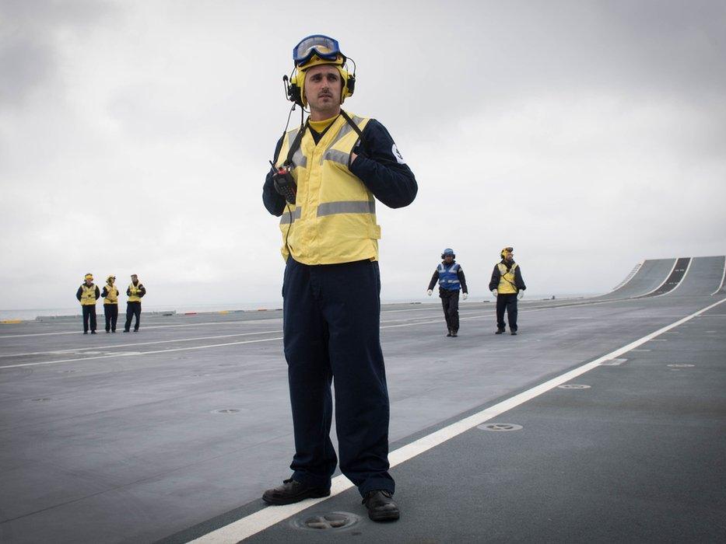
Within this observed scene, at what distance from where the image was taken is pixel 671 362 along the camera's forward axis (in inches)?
317

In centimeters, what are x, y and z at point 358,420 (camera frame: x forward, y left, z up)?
(292, 2, -68)

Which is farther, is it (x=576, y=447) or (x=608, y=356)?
(x=608, y=356)

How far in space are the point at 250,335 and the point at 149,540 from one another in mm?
12878

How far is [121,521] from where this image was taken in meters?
2.67

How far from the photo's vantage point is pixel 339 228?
2909 mm

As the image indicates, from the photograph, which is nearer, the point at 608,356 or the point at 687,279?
the point at 608,356

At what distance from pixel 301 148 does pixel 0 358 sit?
9.17 metres

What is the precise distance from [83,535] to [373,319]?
4.85ft

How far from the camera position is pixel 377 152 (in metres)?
3.03

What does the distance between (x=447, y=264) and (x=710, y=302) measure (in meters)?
23.4

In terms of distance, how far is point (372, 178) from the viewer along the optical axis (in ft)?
9.49

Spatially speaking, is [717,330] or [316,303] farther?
[717,330]

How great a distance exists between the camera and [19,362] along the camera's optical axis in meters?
9.53

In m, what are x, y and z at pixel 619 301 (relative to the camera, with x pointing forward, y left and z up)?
(39.79, -16.04, -1.82)

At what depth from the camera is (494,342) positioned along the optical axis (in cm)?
1203

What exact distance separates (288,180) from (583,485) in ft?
6.67

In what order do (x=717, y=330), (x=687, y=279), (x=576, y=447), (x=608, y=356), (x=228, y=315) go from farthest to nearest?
(x=687, y=279) → (x=228, y=315) → (x=717, y=330) → (x=608, y=356) → (x=576, y=447)

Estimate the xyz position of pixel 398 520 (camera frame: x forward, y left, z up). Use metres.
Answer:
(2.60, -0.15, -1.02)

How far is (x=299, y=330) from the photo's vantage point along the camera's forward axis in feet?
9.83

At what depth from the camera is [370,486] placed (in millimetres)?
2756

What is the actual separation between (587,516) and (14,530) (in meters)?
2.33

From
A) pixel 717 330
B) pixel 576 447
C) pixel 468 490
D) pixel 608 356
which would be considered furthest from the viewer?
pixel 717 330
